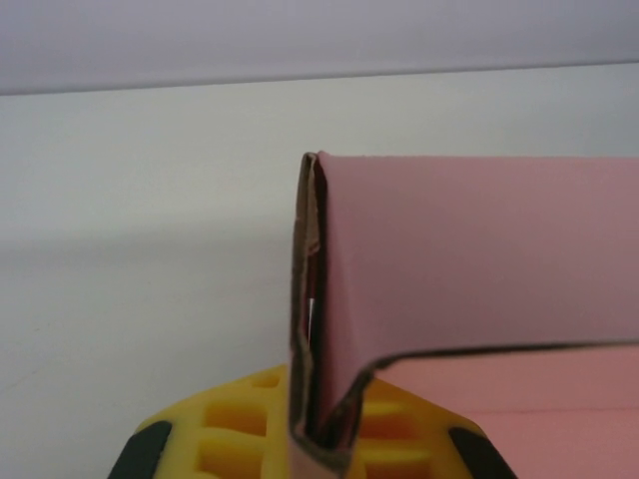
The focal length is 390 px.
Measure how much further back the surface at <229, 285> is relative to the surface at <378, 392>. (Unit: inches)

Roughly 7.4 inches.

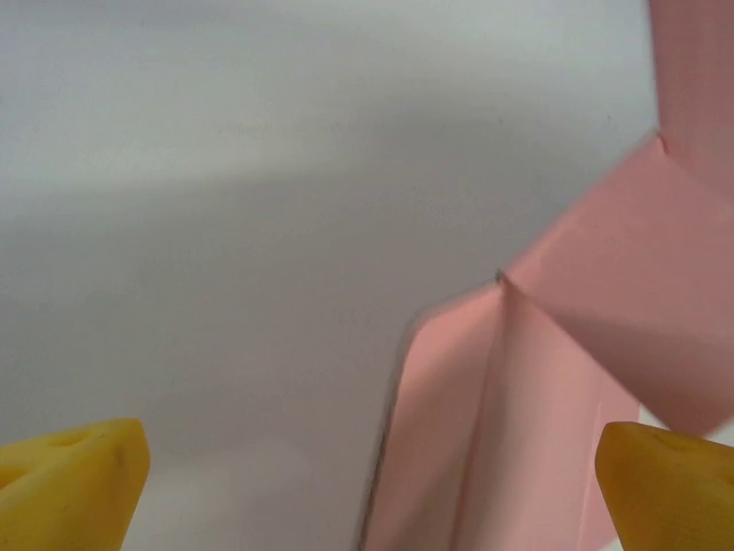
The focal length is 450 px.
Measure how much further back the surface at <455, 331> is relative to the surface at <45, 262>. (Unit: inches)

Roughly 2.2 inches.

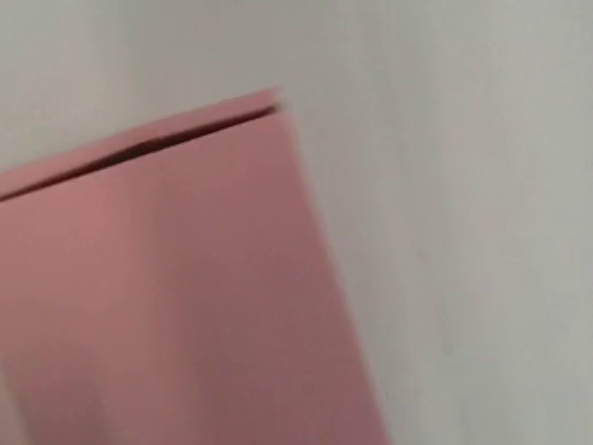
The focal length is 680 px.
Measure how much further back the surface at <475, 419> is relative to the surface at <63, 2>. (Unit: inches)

Roughly 4.1 inches.

